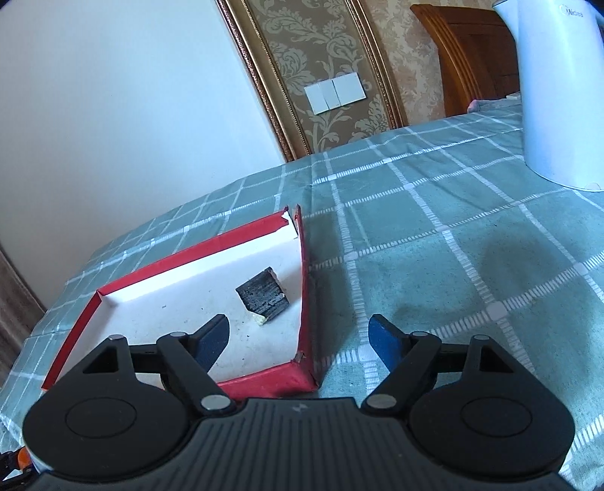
**Question:** How far apart, point to point, are the surface at 475,253 and the surface at 353,107 in inches? Answer in a sentence.
**Answer:** My estimate is 28.2 in.

**Question:** How far apart, point to point, are the surface at 259,331 and the surface at 218,342 in inches? Answer in a sentence.
**Answer:** My estimate is 4.1 in.

**Question:** How far apart, point to point, are the surface at 224,289 and the surface at 485,278 in inches? Answer in a sentence.
**Answer:** My estimate is 9.4 in.

